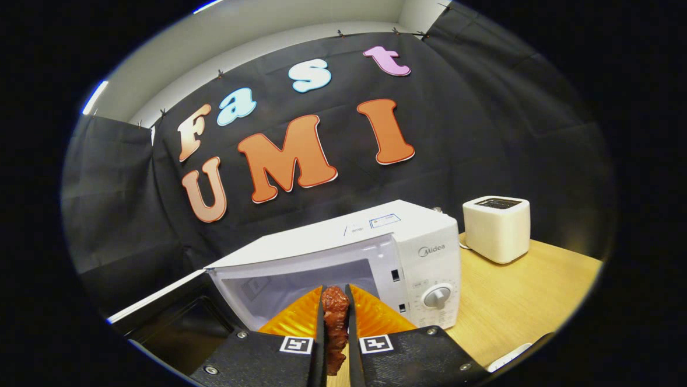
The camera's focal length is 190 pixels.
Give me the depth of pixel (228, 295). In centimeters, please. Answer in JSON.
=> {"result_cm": 24.4}
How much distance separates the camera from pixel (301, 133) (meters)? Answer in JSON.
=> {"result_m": 0.668}
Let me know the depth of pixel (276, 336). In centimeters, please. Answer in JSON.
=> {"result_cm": 5.6}
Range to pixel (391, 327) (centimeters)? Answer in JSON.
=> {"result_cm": 7.2}
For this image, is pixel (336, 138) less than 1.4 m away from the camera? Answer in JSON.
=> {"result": true}
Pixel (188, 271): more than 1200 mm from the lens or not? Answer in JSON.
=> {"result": false}
